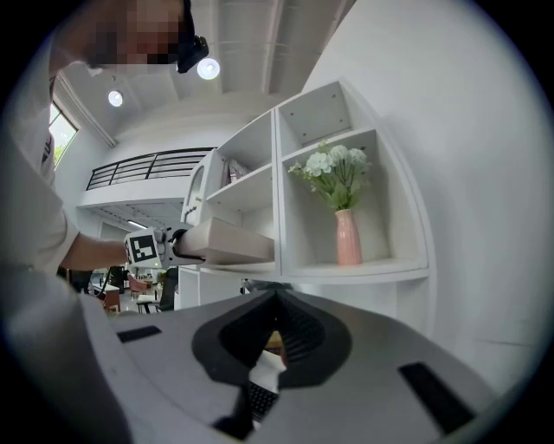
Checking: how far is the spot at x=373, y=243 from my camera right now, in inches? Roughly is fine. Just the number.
15
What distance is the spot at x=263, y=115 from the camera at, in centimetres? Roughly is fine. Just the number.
48
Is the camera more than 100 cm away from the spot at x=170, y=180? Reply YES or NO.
YES
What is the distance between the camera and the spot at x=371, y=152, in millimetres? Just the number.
286
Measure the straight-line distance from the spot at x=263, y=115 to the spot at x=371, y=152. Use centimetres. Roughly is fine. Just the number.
46
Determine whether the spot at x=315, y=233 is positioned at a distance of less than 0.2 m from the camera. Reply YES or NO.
NO
